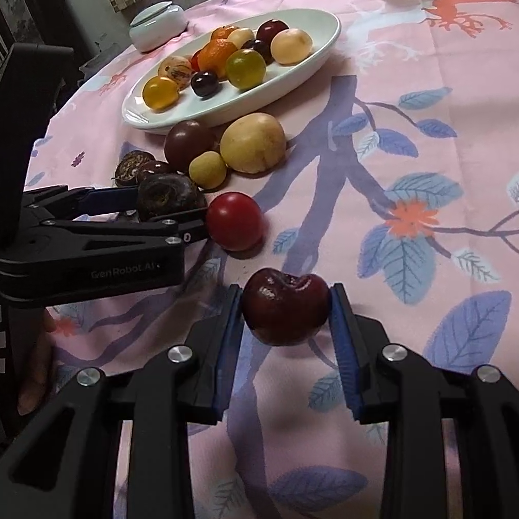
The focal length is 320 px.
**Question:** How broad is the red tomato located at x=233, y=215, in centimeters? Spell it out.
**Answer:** three centimetres

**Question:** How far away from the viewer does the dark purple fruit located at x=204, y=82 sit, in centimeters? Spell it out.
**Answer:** twenty-nine centimetres

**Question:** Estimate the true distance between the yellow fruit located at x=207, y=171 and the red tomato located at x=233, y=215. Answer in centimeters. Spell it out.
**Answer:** six centimetres

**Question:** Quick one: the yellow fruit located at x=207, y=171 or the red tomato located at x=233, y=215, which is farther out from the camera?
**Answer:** the yellow fruit

